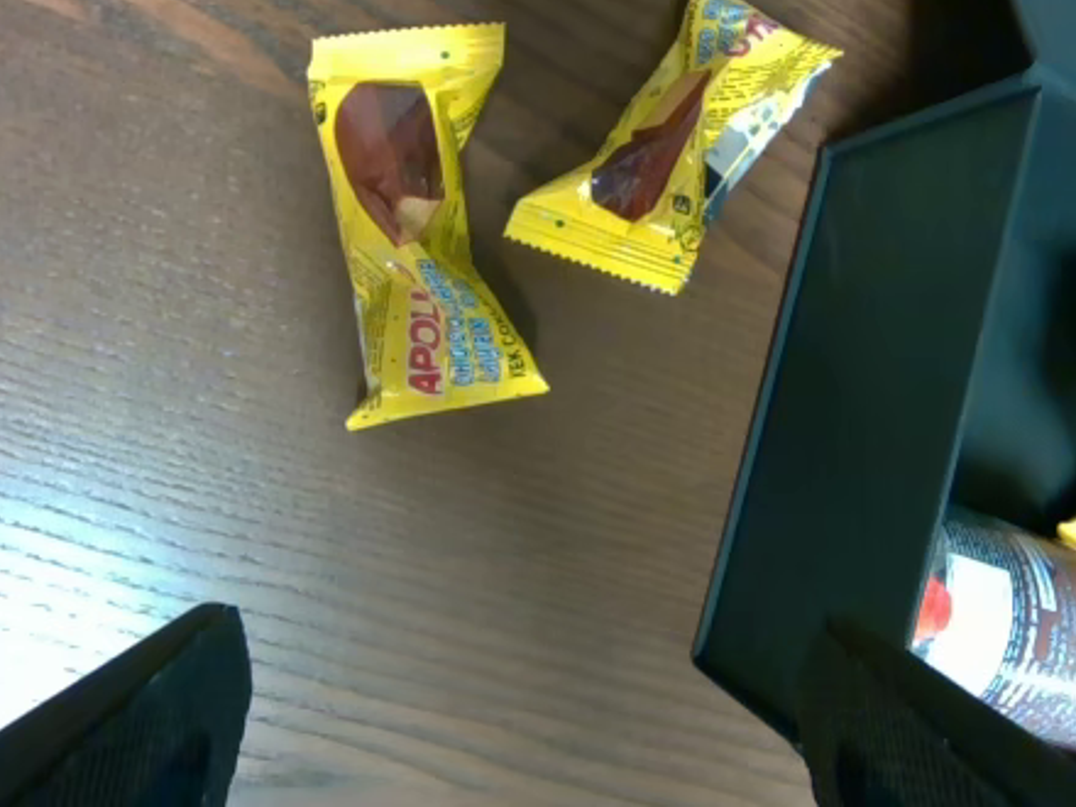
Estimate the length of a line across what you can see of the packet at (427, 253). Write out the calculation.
Actual span ≈ 10.2 cm
Endpoints: (402, 31), (446, 410)
Span in pixels = sqrt((446 - 402)^2 + (410 - 31)^2) = 382 px
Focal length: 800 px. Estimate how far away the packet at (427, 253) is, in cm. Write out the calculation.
Depth = focal length * actual span / span in pixels = 800 * 10.2 / 382 = 21.4 cm
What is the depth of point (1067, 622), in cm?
21.9
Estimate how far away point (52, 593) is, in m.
0.206
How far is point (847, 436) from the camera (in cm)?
22.7
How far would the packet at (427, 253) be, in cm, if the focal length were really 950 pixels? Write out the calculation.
Depth = focal length * actual span / span in pixels = 950 * 10.2 / 382 = 25.4 cm
